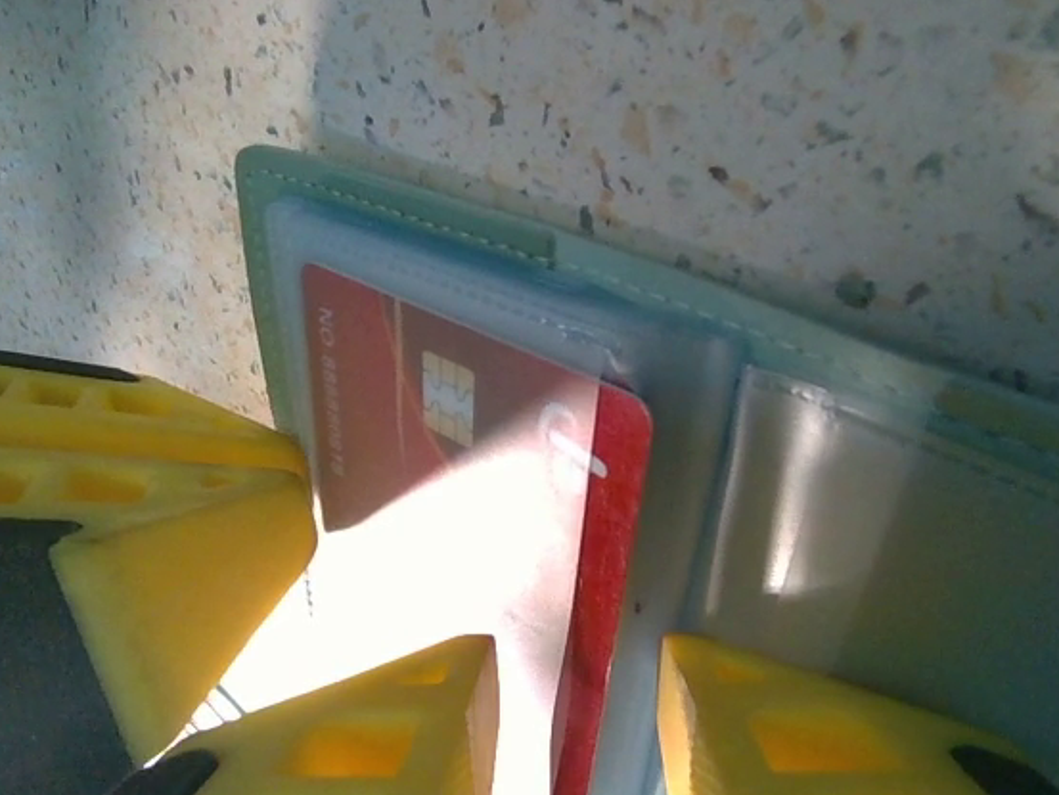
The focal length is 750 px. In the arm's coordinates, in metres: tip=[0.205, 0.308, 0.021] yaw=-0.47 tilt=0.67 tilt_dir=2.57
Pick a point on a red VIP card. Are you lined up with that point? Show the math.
Red VIP card: at (481, 468)
Spot straight below the gripper: (605, 648)
Error right in the picture ~ -0.020 m
Error up in the picture ~ 0.020 m
Picture right, in the arm's axes = (cos(yaw), sin(yaw)) = (cos(-0.47), sin(-0.47)) = (0.892, -0.453)
Picture up, in the arm's axes = (-sin(yaw), cos(yaw)) = (0.453, 0.892)
Move = error right * picture right + error up * picture up = -0.020 * (0.892, -0.453) + 0.020 * (0.453, 0.892) = (-0.009, 0.027) m
Target = tip + move = (0.205, 0.308) + (-0.009, 0.027) = (0.196, 0.335) m
Length of the move = sqrt((-0.009)**2 + 0.027**2) = 0.028 m
Lined up (within 0.02 m)? 0.028 >= 0.02, so no
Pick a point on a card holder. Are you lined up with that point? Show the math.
Card holder: at (912, 529)
Spot straight below the gripper: (605, 648)
Error right in the picture ~ 0.033 m
Error up in the picture ~ 0.030 m
Picture right, in the arm's axes = (cos(yaw), sin(yaw)) = (cos(-0.47), sin(-0.47)) = (0.892, -0.453)
Picture up, in the arm's axes = (-sin(yaw), cos(yaw)) = (0.453, 0.892)
Move = error right * picture right + error up * picture up = 0.033 * (0.892, -0.453) + 0.030 * (0.453, 0.892) = (0.043, 0.012) m
Target = tip + move = (0.205, 0.308) + (0.043, 0.012) = (0.248, 0.320) m
Length of the move = sqrt(0.043**2 + 0.012**2) = 0.045 m
Lined up (within 0.02 m)? 0.045 >= 0.02, so no
